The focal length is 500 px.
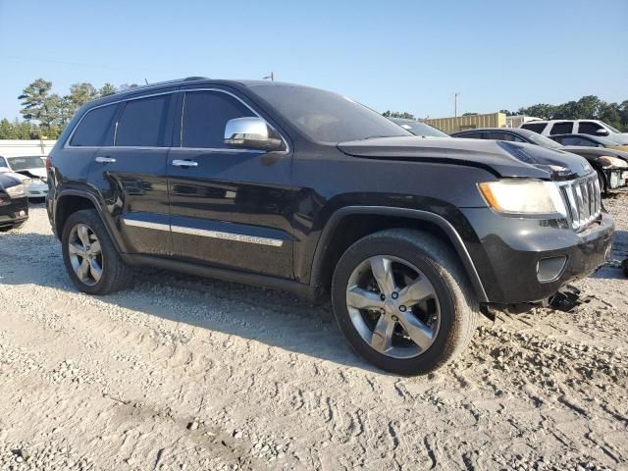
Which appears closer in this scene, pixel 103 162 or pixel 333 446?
pixel 333 446

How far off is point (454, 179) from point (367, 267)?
2.35 feet

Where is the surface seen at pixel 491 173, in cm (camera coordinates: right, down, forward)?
(92, -32, 261)

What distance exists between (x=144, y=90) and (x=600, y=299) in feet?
13.8

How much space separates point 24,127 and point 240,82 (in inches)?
2553

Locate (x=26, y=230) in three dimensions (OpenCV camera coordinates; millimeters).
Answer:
(-5278, -99, 9180)

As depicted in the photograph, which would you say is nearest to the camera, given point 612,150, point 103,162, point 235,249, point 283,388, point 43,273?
point 283,388

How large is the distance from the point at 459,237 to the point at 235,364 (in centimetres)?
159

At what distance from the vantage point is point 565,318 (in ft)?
11.8

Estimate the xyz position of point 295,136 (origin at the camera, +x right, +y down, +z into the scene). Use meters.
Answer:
(-0.12, -0.65, 3.31)

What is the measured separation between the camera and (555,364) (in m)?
2.93

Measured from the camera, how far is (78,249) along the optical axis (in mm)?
4809

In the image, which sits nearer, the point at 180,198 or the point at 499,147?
the point at 499,147

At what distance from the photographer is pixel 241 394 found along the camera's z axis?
2.81m

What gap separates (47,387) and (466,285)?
2.53 metres

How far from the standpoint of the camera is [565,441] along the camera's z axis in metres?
2.26

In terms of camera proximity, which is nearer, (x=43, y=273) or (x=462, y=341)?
(x=462, y=341)

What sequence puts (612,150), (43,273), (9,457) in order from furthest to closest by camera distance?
(612,150) → (43,273) → (9,457)

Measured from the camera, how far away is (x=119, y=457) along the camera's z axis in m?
2.30

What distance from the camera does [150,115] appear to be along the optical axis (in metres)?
4.29

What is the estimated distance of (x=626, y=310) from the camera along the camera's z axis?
3746 mm

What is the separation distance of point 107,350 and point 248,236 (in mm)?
1268

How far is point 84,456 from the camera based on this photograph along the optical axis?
232cm
